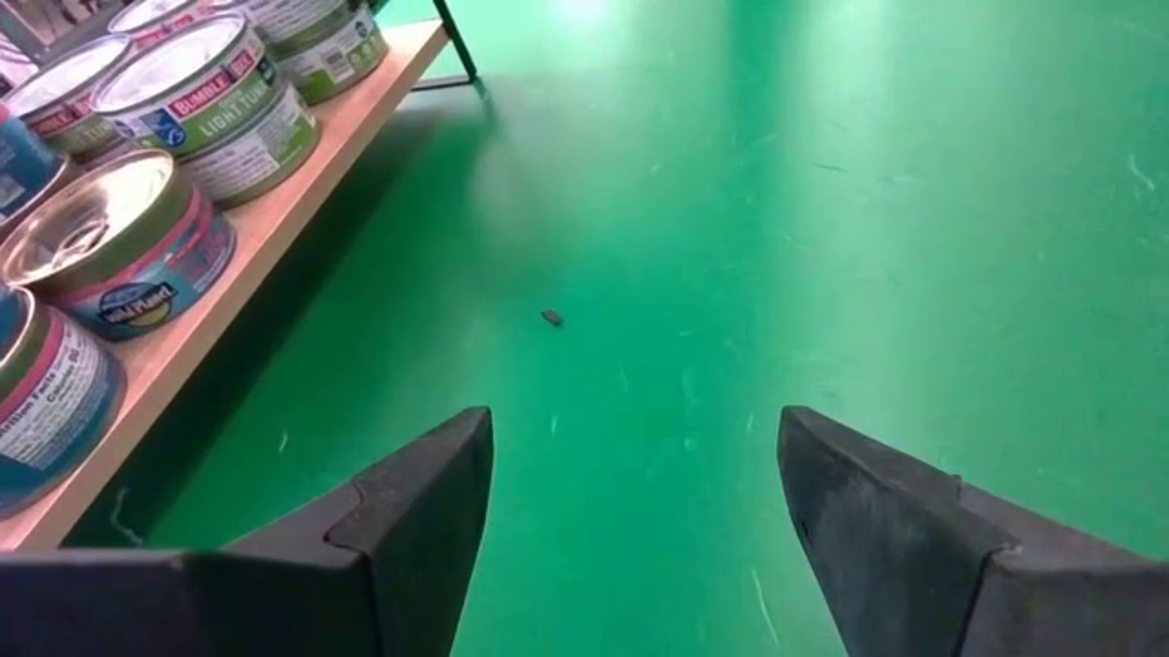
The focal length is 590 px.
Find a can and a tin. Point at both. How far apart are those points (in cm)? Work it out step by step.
Can: at (119, 249), depth ≈ 23.9 cm
Tin: at (192, 88), depth ≈ 27.3 cm
Difference across the image ≈ 8.0 cm
Depth difference = 27.3 - 23.9 = 3.4 cm
Straight-line distance = √(difference across the image² + depth difference²) = √(8.0² + 3.4²) = 8.7 cm
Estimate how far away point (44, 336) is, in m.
0.217
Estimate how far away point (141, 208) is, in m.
0.245
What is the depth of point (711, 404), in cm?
21.0
